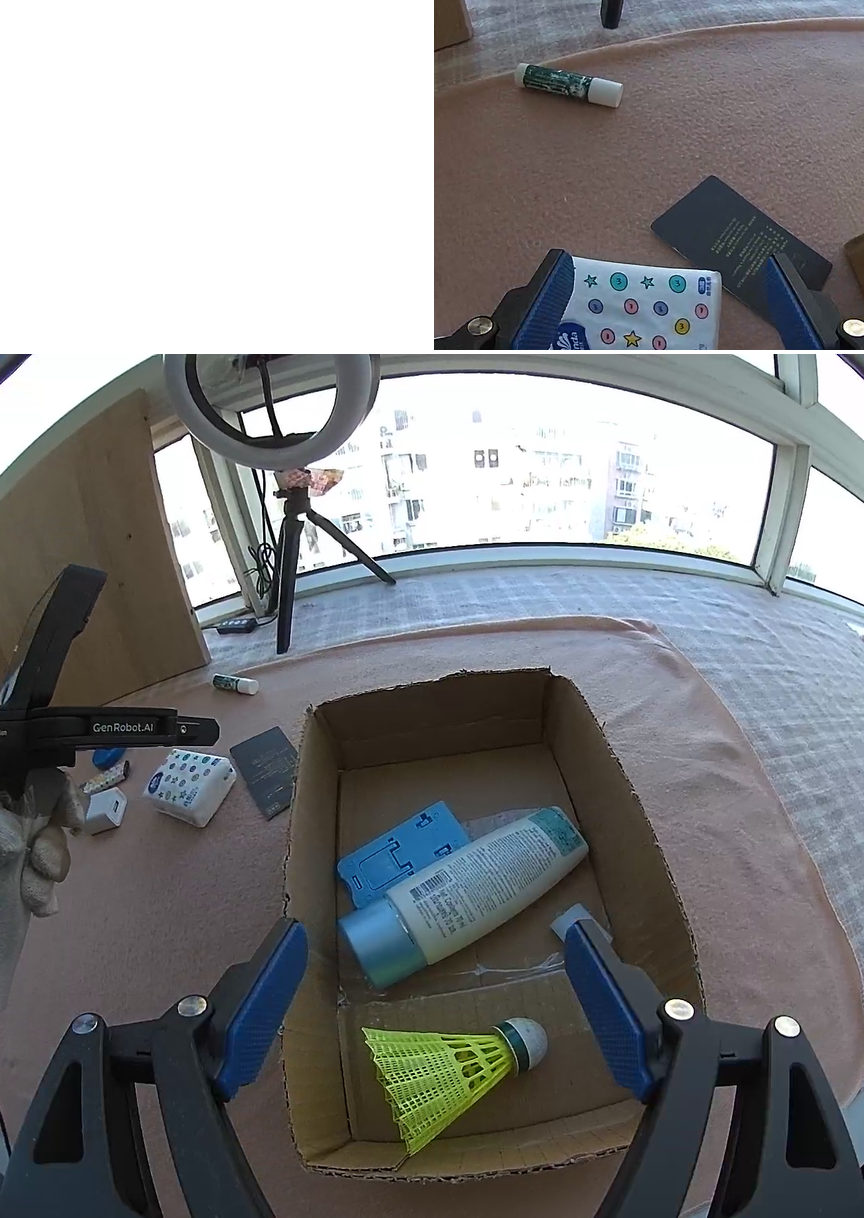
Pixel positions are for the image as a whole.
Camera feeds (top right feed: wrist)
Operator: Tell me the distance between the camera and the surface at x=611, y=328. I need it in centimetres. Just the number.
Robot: 13.7
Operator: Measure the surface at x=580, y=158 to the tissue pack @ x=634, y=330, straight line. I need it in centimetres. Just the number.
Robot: 10.4
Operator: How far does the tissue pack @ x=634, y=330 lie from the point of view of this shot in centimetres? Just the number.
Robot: 13.7
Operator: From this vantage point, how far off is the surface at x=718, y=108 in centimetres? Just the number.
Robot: 22.4
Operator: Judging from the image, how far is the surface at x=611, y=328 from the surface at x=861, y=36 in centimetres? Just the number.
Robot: 33.1
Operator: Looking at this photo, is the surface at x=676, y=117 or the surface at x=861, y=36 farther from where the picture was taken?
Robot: surface at x=861, y=36
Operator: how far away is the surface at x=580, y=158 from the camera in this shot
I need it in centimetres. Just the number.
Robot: 20.1
